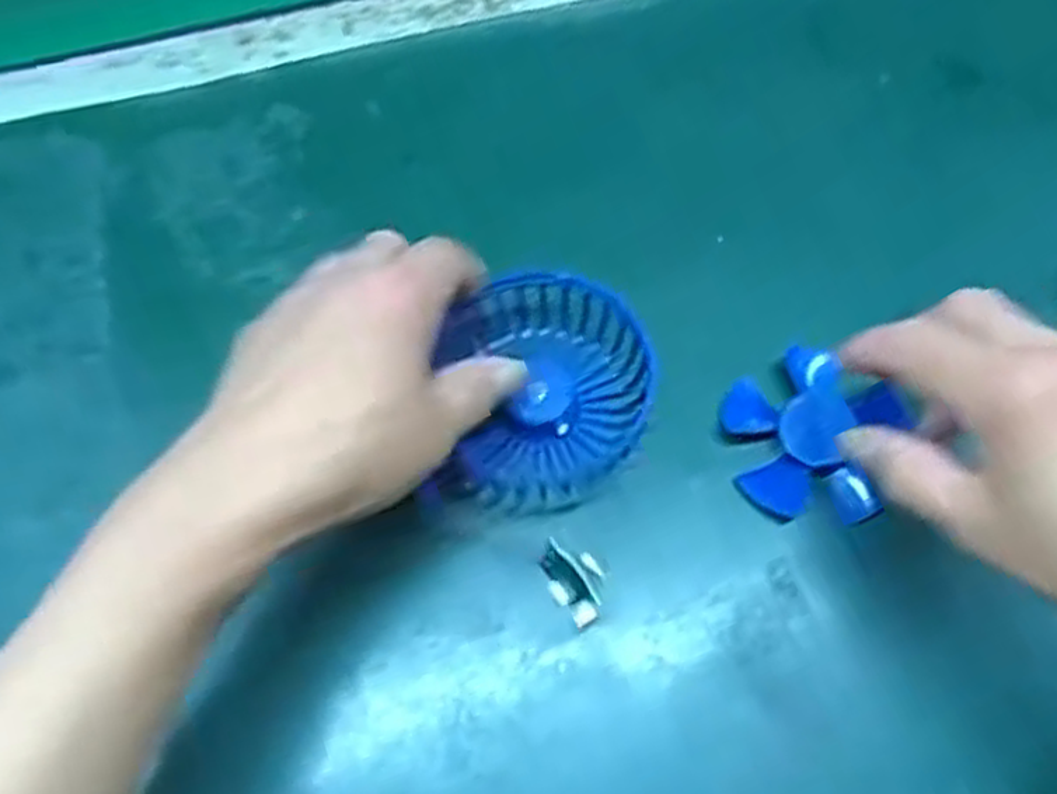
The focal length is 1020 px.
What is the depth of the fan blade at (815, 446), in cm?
40.3
